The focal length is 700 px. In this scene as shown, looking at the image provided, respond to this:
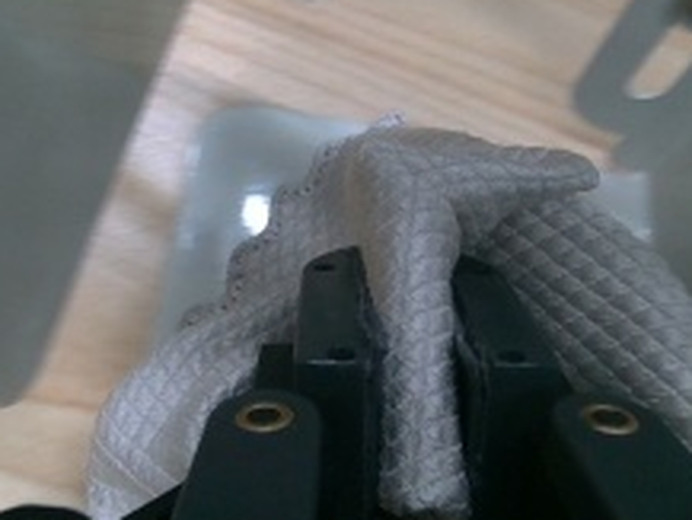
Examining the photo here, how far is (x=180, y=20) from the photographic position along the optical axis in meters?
0.141

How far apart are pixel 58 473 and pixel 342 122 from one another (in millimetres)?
80

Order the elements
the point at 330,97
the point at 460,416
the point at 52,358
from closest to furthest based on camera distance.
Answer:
1. the point at 460,416
2. the point at 52,358
3. the point at 330,97

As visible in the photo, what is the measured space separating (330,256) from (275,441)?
0.042 m

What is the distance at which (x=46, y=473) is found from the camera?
4.16 inches

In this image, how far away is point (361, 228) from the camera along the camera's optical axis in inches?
4.21

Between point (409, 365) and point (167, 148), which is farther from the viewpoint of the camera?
point (167, 148)

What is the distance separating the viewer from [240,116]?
13.4 centimetres

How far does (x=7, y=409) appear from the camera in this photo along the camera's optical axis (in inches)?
4.30

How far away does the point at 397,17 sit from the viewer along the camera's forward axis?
0.148m

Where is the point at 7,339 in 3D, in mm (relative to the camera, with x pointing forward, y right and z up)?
(113, -56, -13)

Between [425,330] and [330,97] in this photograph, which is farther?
[330,97]

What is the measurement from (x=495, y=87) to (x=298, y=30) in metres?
0.042

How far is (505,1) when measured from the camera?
6.03 inches

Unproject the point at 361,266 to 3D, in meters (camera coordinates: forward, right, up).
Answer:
(0.104, 0.002, -0.001)

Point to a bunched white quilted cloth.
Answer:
(575, 272)

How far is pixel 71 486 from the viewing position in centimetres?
9.9
